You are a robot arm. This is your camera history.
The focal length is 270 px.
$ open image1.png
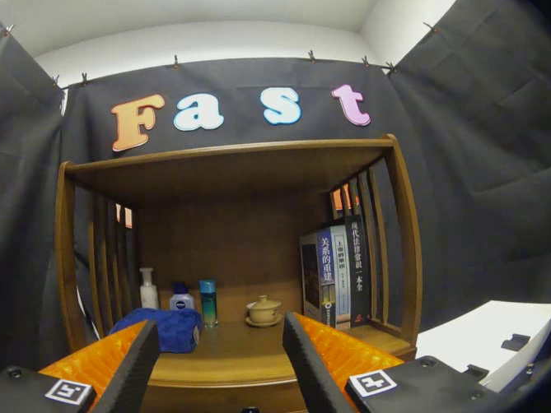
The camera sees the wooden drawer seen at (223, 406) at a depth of 0.33 m.
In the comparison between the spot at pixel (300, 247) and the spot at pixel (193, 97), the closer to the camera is the spot at pixel (300, 247).
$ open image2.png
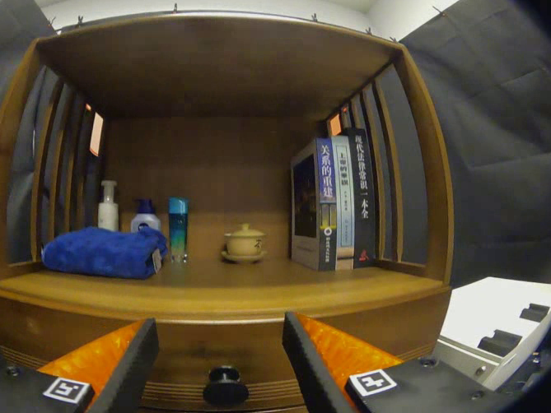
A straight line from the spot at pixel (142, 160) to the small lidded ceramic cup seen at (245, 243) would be 0.36 m long.
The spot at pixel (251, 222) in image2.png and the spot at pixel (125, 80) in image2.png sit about 0.49 m from each other.
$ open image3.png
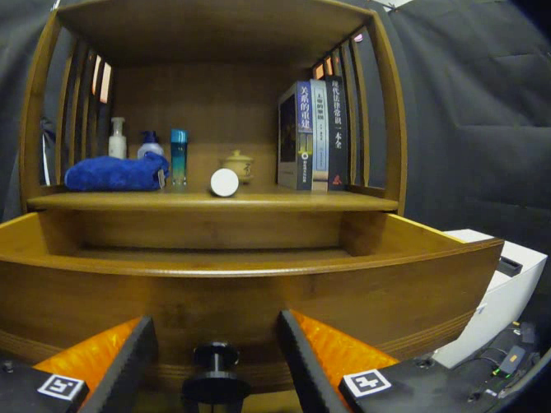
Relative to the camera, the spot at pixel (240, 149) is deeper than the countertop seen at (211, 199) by 0.35 m.
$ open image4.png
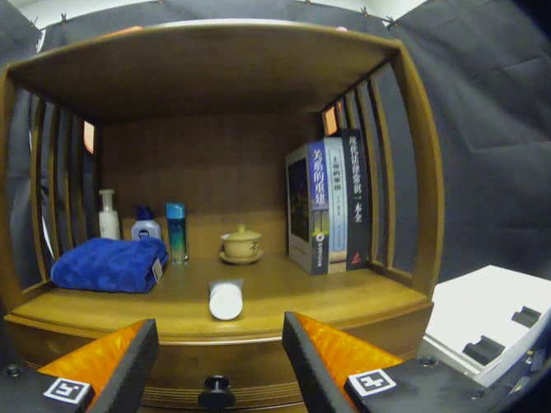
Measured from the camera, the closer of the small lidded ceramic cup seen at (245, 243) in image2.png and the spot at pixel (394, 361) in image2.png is the spot at pixel (394, 361) in image2.png.
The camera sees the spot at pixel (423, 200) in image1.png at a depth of 1.50 m.
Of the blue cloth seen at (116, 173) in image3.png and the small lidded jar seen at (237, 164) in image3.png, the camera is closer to the blue cloth.
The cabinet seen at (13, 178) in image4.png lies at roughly 0.73 m from the camera.
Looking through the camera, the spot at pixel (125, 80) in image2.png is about 0.45 m away.
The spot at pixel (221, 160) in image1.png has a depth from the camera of 0.48 m.
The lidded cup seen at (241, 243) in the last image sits 0.53 m from the camera.
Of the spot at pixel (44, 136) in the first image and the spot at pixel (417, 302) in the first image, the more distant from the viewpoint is the spot at pixel (44, 136) in the first image.
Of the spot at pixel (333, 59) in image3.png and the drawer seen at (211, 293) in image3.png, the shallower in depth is the drawer seen at (211, 293) in image3.png.
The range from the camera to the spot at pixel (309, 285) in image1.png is 0.68 m.
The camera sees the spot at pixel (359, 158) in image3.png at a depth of 0.53 m.
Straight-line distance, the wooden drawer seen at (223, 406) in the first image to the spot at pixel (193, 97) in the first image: 1.68 m.
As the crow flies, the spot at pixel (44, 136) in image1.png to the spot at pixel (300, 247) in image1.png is 1.54 m.
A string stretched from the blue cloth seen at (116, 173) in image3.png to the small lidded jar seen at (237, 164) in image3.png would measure 0.27 m.
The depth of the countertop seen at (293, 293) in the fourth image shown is 0.37 m.
